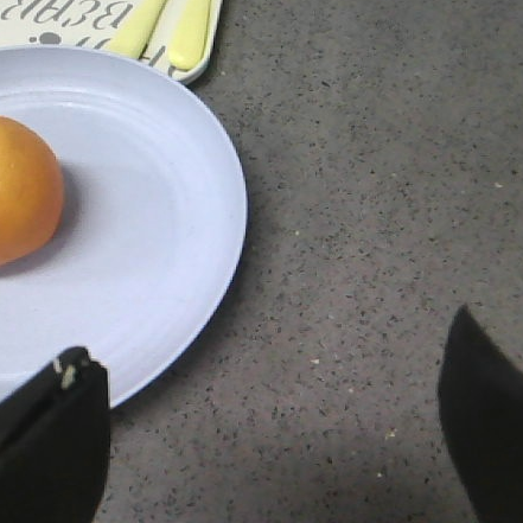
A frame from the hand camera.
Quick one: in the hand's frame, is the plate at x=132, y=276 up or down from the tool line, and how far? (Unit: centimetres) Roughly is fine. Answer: The gripper should go 6 centimetres down.
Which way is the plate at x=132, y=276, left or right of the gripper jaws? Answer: Left!
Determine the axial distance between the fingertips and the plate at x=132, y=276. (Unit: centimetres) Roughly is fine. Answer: Still 17 centimetres.
